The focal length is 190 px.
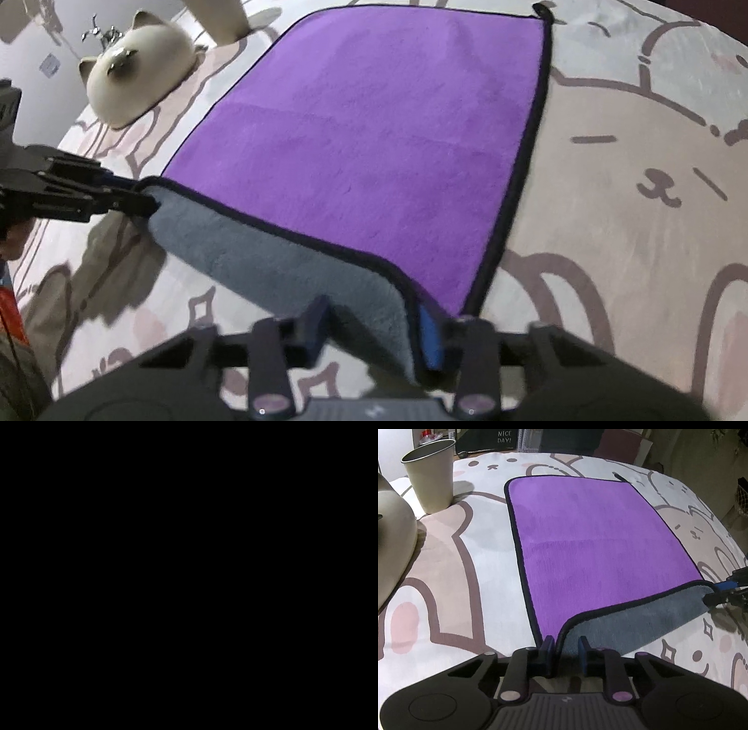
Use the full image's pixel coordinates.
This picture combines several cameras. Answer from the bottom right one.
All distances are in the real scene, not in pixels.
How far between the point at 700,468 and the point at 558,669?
3036 mm

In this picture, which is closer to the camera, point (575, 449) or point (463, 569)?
point (463, 569)

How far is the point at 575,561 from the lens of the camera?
8.84 inches

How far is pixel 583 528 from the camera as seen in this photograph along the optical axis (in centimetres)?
26.3

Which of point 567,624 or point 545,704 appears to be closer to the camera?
point 545,704

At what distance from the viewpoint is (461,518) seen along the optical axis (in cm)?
23.8

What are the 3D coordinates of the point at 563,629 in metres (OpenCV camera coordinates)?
(0.000, 0.038, 0.142)

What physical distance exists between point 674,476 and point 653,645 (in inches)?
122.78

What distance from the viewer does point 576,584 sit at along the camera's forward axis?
206 millimetres

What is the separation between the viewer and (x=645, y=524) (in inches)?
12.26

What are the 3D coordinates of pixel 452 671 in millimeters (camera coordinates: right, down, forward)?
(-53, 42, 71)

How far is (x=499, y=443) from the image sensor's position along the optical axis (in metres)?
1.46

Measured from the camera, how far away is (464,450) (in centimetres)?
138.2

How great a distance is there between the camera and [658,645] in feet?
0.62

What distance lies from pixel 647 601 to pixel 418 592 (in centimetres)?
25.8

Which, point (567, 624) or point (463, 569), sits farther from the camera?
point (463, 569)

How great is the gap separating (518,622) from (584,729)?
141mm
